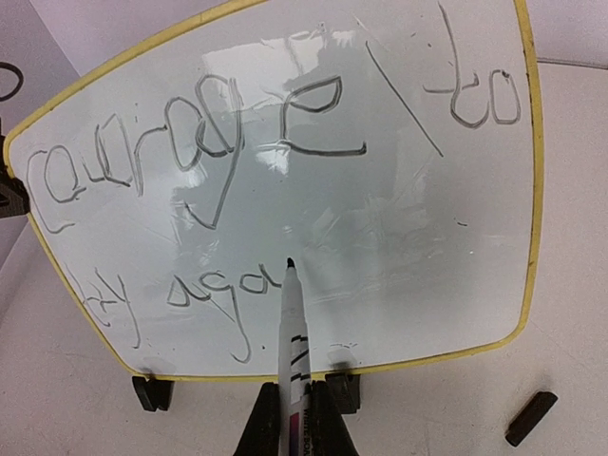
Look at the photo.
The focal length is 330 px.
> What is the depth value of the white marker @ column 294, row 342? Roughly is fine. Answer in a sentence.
The white marker @ column 294, row 342 appears at a camera distance of 103 mm.
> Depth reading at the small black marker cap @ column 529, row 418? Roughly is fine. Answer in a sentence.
The small black marker cap @ column 529, row 418 lies at roughly 148 mm from the camera.
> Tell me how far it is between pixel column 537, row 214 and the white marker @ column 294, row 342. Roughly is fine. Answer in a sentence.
Taking depth into account, pixel column 537, row 214 and the white marker @ column 294, row 342 are 133 mm apart.
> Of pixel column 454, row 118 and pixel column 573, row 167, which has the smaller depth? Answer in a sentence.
When pixel column 454, row 118 and pixel column 573, row 167 are compared by distance to the camera, the closer is pixel column 454, row 118.
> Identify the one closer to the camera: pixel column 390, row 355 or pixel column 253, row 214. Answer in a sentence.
For pixel column 390, row 355 versus pixel column 253, row 214, closer to the camera is pixel column 253, row 214.
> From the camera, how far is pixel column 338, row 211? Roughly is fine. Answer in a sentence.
The z-distance from the camera to pixel column 338, row 211 is 147 mm.
